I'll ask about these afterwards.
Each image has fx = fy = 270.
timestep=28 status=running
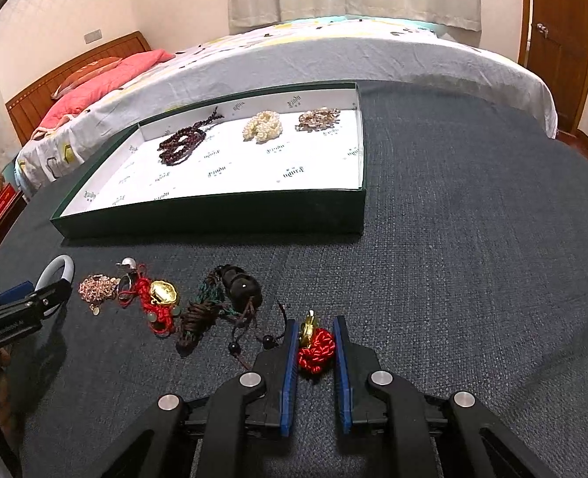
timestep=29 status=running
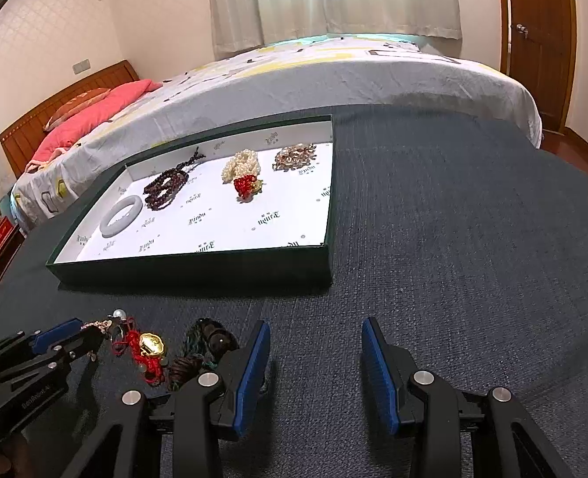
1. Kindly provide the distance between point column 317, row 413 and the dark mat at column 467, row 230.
They're about 16 cm apart.
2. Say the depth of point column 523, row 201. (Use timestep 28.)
Roughly 16 cm from the viewpoint.
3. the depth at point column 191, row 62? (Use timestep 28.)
Close to 66 cm.
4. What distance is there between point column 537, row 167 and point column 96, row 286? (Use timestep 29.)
Around 51 cm, point to point.
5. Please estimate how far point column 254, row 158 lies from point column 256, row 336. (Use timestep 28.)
17 cm
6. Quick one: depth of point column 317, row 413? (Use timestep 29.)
Somewhere near 11 cm.
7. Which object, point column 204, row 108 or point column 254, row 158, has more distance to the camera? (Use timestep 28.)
Point column 204, row 108 is more distant.
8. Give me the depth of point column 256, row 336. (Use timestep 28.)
Estimated at 13 cm.
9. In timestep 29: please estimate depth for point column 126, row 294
Close to 20 cm.
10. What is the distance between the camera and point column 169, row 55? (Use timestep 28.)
That's 129 cm.
